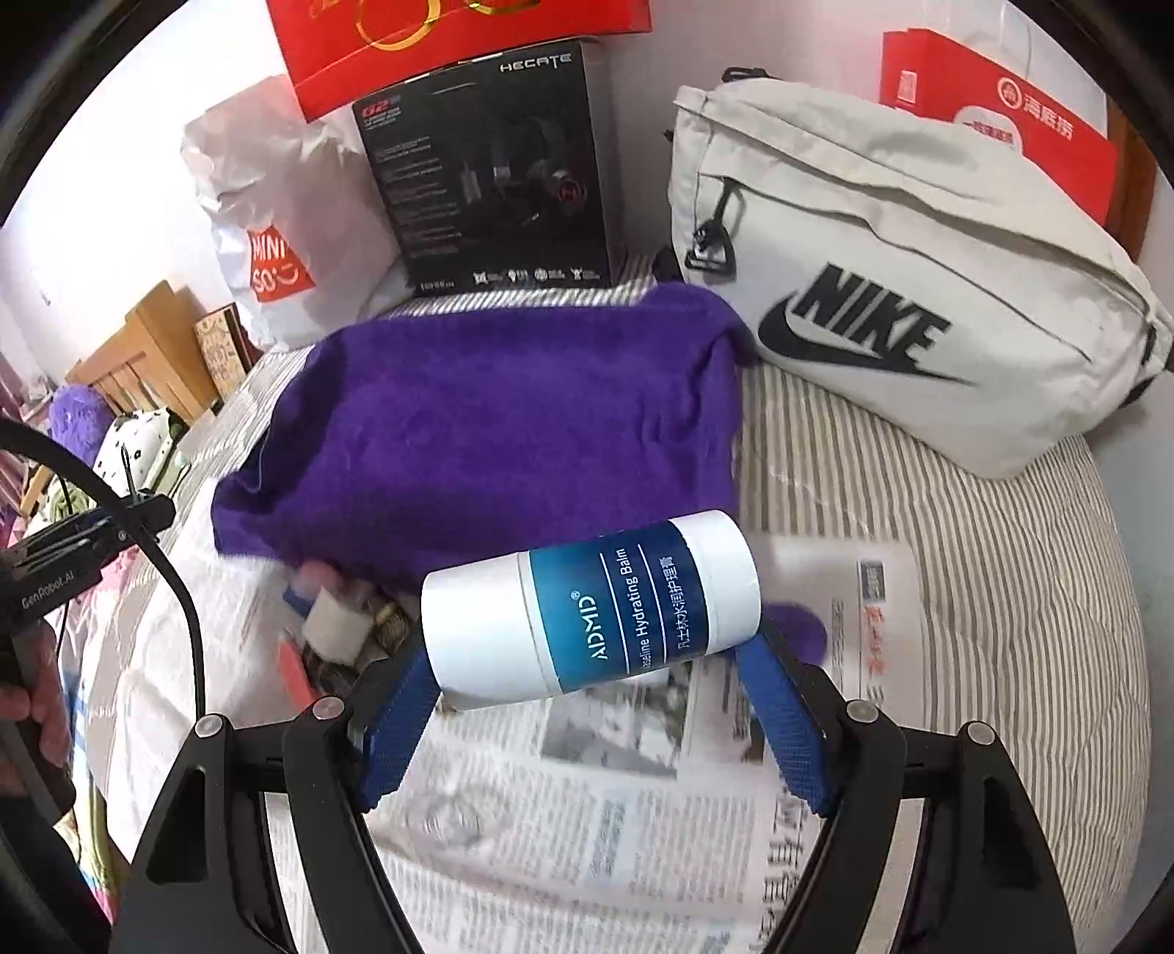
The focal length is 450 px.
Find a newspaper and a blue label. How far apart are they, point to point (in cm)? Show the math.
Newspaper: pixel (617, 816), depth ≈ 15.5 cm
Blue label: pixel (621, 601), depth ≈ 9.1 cm
Gap across the image ≈ 11.1 cm
Depth gap = 15.5 − 9.1 = 6.4 cm
Total distance = √(gap across the image² + depth gap²) = √(11.1² + 6.4²) = 12.8 cm
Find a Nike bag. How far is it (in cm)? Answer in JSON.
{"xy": [894, 260], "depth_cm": 18.5}
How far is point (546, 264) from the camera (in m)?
0.371
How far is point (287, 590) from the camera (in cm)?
21.7
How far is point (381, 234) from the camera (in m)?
0.356
